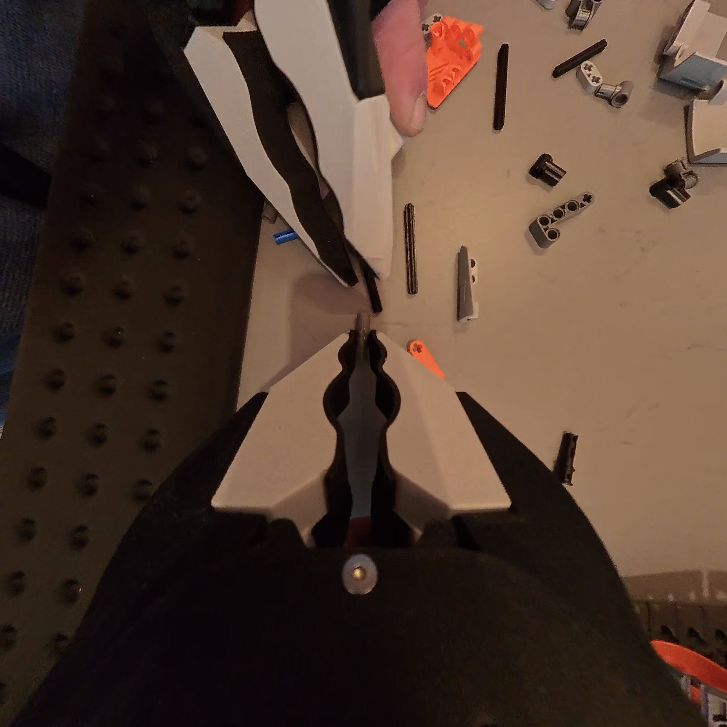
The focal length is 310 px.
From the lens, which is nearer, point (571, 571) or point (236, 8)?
point (571, 571)

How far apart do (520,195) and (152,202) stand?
183mm

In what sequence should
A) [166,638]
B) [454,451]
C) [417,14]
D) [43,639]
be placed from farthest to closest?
[43,639] → [417,14] → [454,451] → [166,638]

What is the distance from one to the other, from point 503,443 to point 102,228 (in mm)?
188

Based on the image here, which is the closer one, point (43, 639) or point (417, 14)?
point (417, 14)

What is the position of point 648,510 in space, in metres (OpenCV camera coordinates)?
(0.136, 0.070, 0.146)

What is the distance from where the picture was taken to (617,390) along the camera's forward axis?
0.152 metres

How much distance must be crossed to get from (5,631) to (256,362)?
148 mm

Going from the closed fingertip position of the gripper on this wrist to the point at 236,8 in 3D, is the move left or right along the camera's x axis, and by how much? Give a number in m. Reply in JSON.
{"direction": "left", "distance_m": 0.045}

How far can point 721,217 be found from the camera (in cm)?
15.8

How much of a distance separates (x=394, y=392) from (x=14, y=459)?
6.64 inches

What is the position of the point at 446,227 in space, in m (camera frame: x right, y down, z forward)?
(0.044, -0.072, 0.161)

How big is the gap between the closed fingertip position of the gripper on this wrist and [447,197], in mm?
86

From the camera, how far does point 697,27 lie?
0.504 feet

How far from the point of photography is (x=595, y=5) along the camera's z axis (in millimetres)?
162

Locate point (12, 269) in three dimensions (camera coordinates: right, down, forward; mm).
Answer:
(-179, -48, 156)

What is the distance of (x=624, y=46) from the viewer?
167 mm

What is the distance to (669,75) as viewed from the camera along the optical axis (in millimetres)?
158

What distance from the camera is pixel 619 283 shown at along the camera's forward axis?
0.513 feet

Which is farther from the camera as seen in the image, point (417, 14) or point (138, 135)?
point (138, 135)

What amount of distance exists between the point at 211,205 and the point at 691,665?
11.11 inches

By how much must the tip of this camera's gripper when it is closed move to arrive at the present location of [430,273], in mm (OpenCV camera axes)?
(34, -32, 6)

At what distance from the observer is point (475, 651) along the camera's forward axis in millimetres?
42

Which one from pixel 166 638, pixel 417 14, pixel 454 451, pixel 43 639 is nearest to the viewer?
pixel 166 638

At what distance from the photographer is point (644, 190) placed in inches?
6.31

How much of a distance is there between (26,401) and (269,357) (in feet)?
0.345

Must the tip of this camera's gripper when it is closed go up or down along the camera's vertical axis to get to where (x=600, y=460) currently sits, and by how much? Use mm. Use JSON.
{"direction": "down", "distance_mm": 62}
